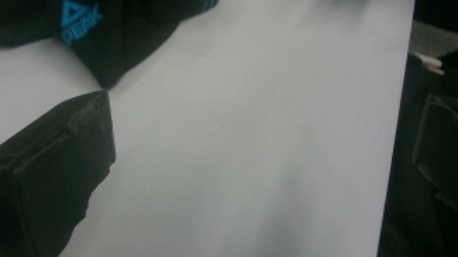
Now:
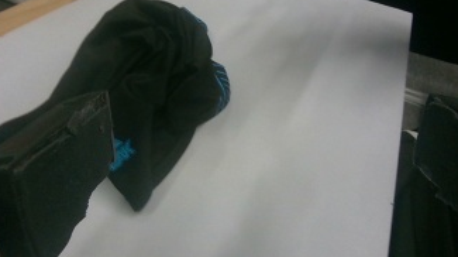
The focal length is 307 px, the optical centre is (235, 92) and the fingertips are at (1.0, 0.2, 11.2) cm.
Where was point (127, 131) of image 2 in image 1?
out of view
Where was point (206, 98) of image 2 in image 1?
out of view
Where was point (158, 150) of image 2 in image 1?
[134, 34]
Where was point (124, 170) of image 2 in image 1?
[90, 38]
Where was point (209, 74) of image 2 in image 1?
out of view
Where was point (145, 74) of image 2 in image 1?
out of view
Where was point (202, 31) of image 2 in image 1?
out of view
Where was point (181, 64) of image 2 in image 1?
out of view
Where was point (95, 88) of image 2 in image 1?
out of view
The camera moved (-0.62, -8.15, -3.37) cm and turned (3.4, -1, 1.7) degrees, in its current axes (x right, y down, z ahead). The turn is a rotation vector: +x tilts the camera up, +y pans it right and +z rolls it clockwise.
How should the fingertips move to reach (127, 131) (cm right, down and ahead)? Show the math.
Same point in image 1: out of view, so can't triangulate
Estimated depth ≈ 24.4 cm
Right of the camera = (x - centre x) · depth / focal length = (127 - 235) · 24.4 / 307 = -8.6 cm
Down from the camera = (y - centre y) · depth / focal length = (131 - 92) · 24.4 / 307 = 3.1 cm
From the fingertips = (right, down, depth) - fingertips = (-8.6, 3.1, 24.4) - (1.0, 0.2, 11.2) = (-9.6, 2.9, 13.2) cm
If I closed now, would that point be between the fingertips? no
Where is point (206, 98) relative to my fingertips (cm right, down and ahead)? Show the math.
Same point in image 1: out of view, so can't triangulate
Estimated depth ≈ 28.2 cm
Right of the camera = (x - centre x) · depth / focal length = (206 - 235) · 28.2 / 307 = -2.7 cm
Down from the camera = (y - centre y) · depth / focal length = (98 - 92) · 28.2 / 307 = 0.6 cm
From the fingertips = (right, down, depth) - fingertips = (-2.7, 0.6, 28.2) - (1.0, 0.2, 11.2) = (-3.7, 0.4, 17.0) cm
If I closed now, would that point be between the fingertips? no
